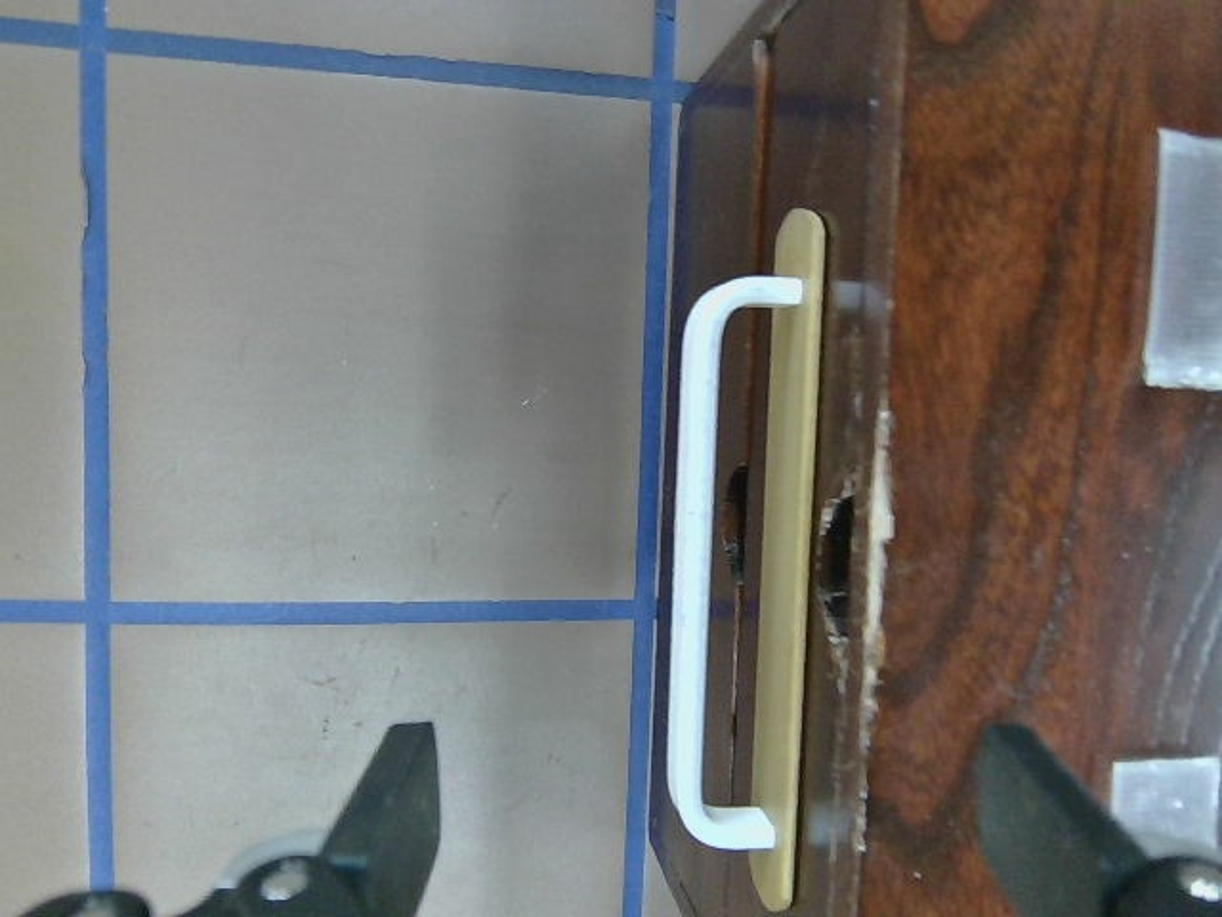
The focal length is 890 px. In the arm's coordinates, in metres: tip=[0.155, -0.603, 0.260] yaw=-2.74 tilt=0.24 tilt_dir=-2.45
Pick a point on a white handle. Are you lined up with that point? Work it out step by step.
White handle: at (718, 826)
Spot straight below the gripper: (537, 467)
Gap right in the picture ≈ 0.031 m
Gap up in the picture ≈ -0.081 m
Picture right, in the arm's axes = (cos(yaw), sin(yaw)) = (cos(-2.74), sin(-2.74)) = (-0.920, -0.391)
Picture up, in the arm's axes = (-sin(yaw), cos(yaw)) = (0.391, -0.920)
Move = gap right * picture right + gap up * picture up = 0.031 * (-0.920, -0.391) + (-0.081) * (0.391, -0.920) = (-0.060, 0.062) m
Goal = tip + move = (0.155, -0.603) + (-0.060, 0.062) = (0.095, -0.541) m
Length of the move = sqrt((-0.060)^2 + 0.062^2) = 0.086 m
Lined up (within 0.02 m)? 0.086 >= 0.02, so no
